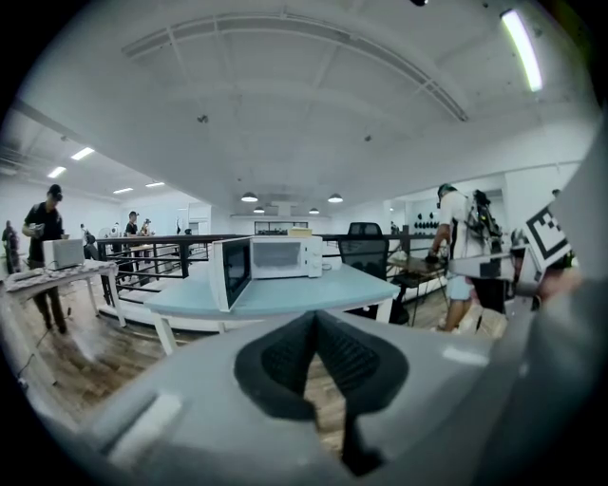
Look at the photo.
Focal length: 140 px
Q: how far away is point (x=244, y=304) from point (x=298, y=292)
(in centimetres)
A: 28.0
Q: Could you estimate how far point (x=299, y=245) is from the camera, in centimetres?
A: 95.8
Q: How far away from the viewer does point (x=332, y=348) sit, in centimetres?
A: 8.1
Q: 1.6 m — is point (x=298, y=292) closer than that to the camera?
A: Yes
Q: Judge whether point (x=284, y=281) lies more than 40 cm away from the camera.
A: Yes
